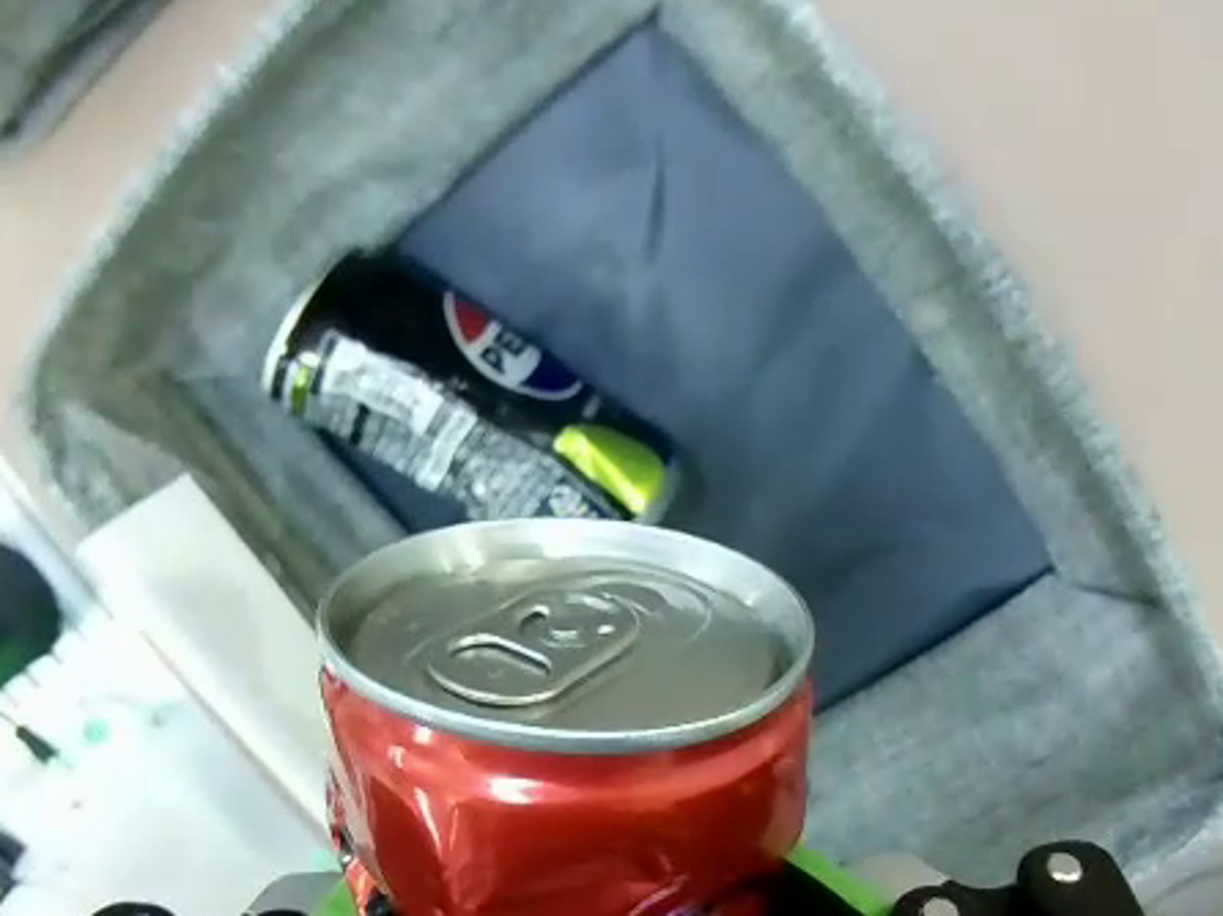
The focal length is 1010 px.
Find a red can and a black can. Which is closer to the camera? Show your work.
Red can: pixel (571, 700), depth ~ 11.2 cm
Black can: pixel (388, 357), depth ~ 25.6 cm
Comparison: 11.2 < 25.6
Closer to the camera: red can
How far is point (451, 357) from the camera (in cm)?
26.4
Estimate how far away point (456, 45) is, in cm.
23.6
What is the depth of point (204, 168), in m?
0.227
